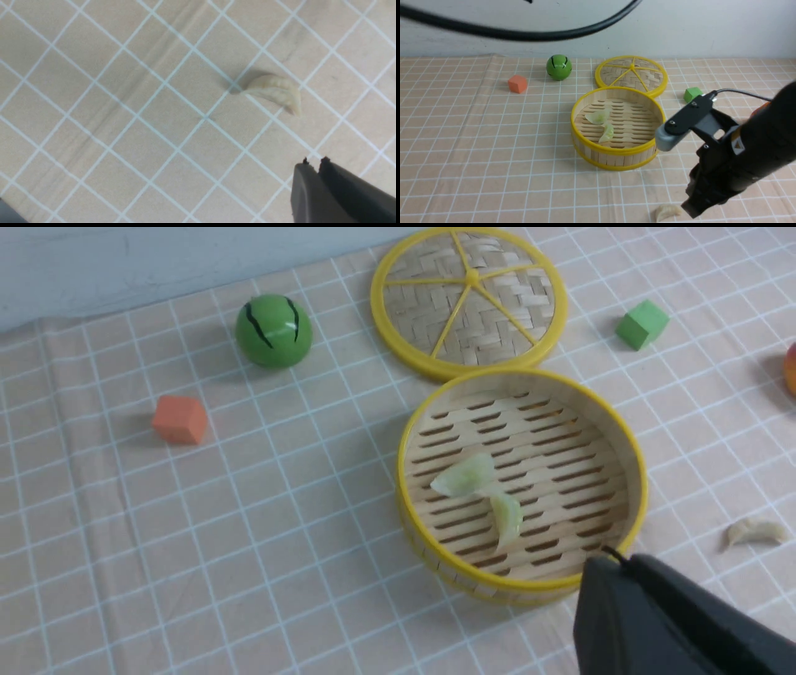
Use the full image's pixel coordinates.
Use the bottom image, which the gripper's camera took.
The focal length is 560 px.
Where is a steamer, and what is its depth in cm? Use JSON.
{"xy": [401, 475], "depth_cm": 49.7}
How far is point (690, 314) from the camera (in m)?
0.692
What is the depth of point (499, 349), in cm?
62.4
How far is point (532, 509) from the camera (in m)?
0.524
